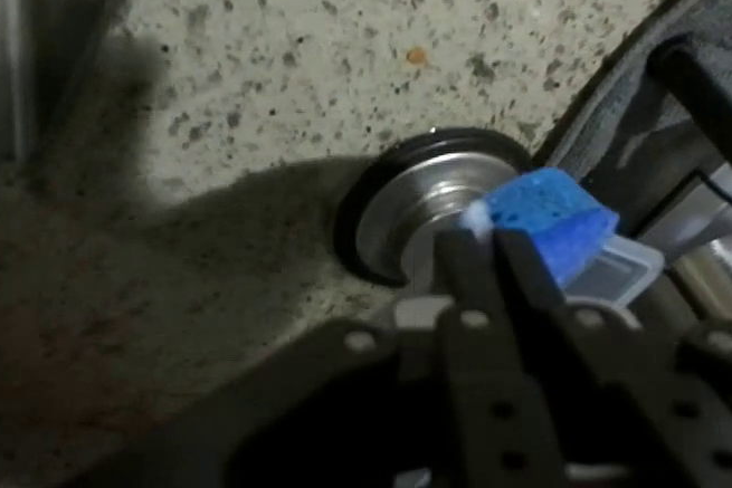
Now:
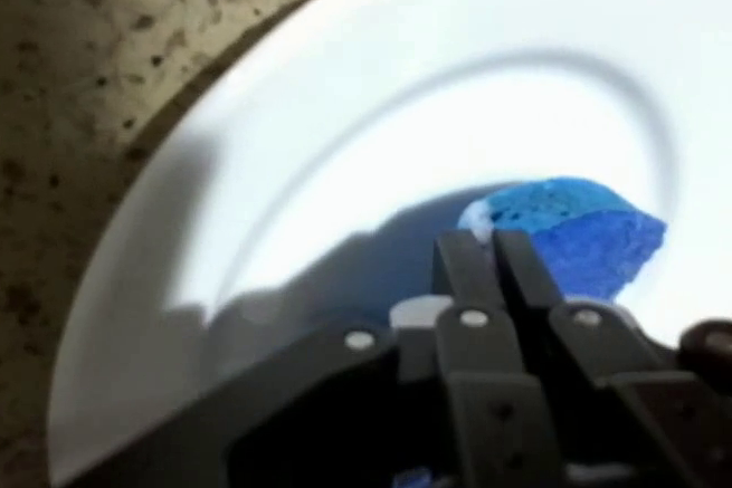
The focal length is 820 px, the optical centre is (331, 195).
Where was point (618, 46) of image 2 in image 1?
out of view
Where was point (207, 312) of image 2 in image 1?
out of view
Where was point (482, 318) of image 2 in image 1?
on the gripper
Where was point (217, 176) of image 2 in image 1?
out of view
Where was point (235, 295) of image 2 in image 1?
out of view
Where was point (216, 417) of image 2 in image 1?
on the gripper
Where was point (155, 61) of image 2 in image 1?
out of view
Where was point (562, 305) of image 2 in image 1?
on the gripper
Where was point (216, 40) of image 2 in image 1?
out of view
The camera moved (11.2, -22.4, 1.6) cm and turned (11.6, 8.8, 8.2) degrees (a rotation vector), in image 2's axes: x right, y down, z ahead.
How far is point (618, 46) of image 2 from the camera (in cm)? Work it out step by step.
Same point in image 1: out of view, so can't triangulate
Estimated depth ≈ 19.0 cm
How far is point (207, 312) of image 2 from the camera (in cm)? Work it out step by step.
Same point in image 1: out of view, so can't triangulate
Estimated depth ≈ 17.2 cm
